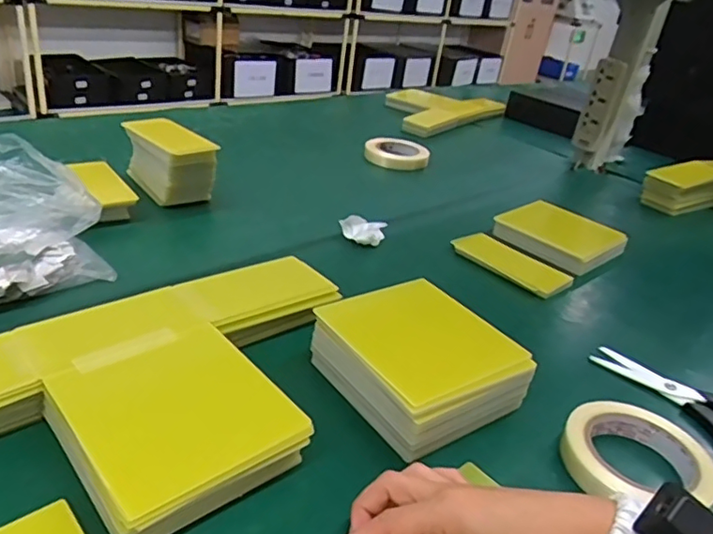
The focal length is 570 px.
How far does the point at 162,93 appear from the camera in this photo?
270.1cm

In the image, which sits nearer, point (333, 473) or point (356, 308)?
point (333, 473)

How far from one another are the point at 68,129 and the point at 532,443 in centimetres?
87.5

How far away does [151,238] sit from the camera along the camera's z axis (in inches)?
27.56

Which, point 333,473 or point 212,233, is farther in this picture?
point 212,233

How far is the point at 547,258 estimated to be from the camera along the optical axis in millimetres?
764

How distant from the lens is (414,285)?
1.824 feet

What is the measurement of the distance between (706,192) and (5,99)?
2.626 metres

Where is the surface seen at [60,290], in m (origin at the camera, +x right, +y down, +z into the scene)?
(-0.301, 0.024, 0.578)

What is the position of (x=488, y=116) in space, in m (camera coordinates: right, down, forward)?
(0.307, -0.349, 1.335)

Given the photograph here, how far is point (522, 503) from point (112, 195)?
0.606 m

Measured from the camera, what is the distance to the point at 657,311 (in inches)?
27.45

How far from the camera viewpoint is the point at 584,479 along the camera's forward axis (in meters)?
0.433

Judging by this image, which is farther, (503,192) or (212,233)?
(503,192)

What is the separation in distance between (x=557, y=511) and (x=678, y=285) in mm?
525

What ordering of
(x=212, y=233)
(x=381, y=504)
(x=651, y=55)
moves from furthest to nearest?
(x=651, y=55) → (x=212, y=233) → (x=381, y=504)

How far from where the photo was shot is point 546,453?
1.512 ft

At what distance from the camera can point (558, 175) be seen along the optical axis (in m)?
1.096

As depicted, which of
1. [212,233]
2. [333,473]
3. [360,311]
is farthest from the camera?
[212,233]

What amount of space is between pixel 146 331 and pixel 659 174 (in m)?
0.900

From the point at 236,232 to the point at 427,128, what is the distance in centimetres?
57.6

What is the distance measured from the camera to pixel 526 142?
1.255 meters

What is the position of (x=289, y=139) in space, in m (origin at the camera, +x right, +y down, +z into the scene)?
(-0.129, -0.245, 1.094)
